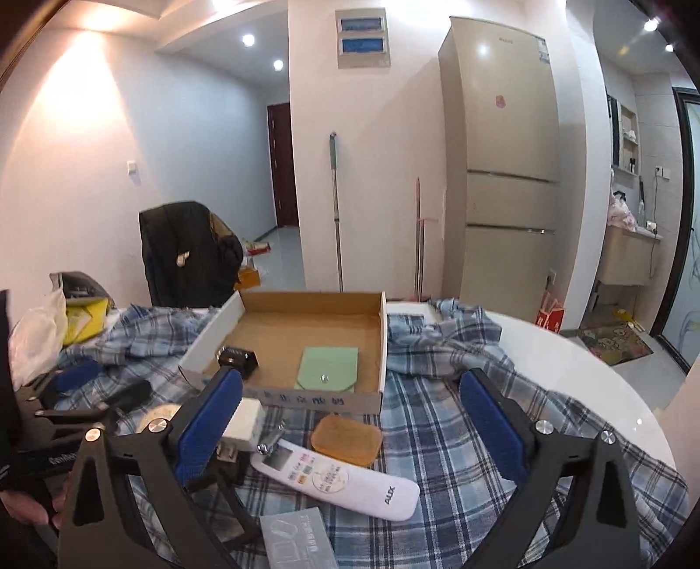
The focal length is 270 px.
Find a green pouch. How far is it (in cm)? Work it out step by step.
Position in the image: (328, 368)
Edges: (299, 367), (357, 370)
Size in pixels = sqrt((357 - 299)^2 + (370 - 367)^2) = 58 px
True size: about 7.1 cm
Depth = focal length * true size / size in pixels = 270 * 7.1 / 58 = 33.1 cm
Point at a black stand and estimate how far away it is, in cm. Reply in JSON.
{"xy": [232, 495], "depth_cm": 15.3}
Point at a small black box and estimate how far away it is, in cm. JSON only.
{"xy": [236, 357], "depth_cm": 30.3}
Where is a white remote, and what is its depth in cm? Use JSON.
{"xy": [337, 479], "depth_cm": 17.8}
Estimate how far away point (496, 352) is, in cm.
27.3
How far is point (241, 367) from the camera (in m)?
0.296
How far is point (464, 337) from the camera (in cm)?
32.8
